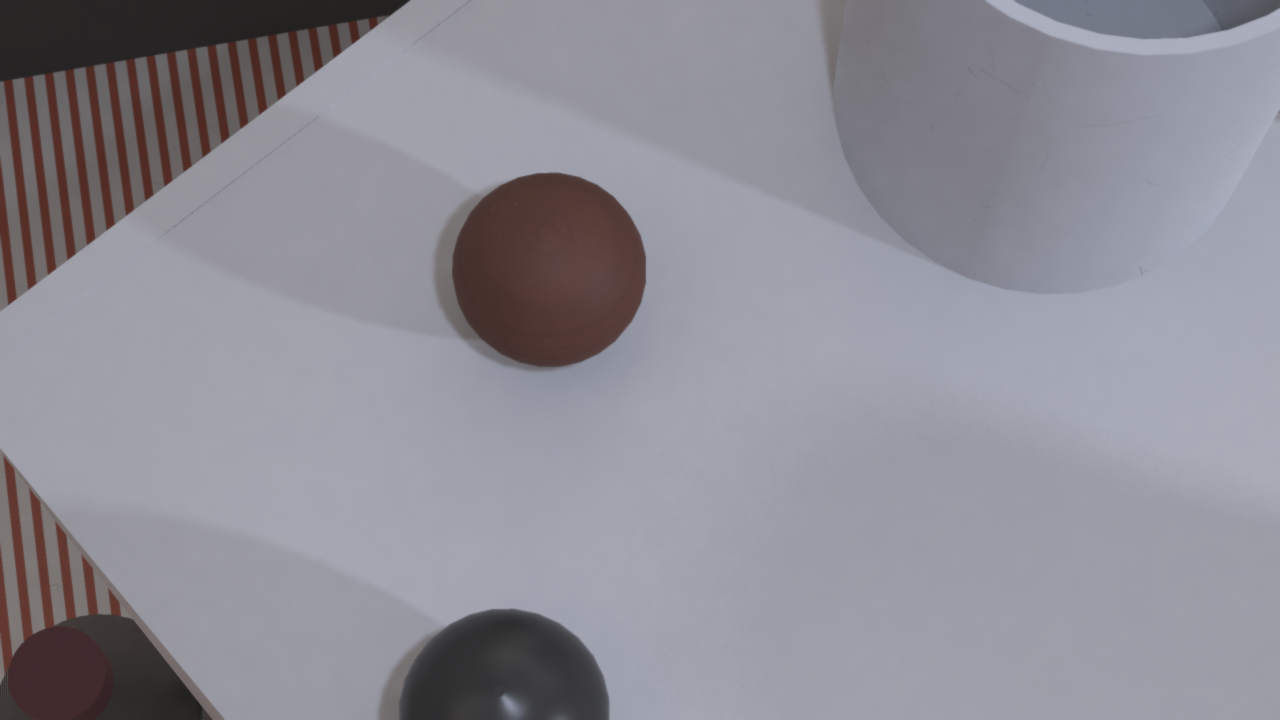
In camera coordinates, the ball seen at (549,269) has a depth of 48 centimetres.
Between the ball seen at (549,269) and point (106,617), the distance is 38 centimetres.
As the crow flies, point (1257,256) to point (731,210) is 11 centimetres.
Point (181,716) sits 80 centimetres from the camera.
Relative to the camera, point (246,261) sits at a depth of 52 centimetres.
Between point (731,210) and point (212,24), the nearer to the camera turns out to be point (731,210).
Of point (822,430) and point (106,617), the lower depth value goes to point (822,430).
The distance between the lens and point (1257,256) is 53 centimetres.
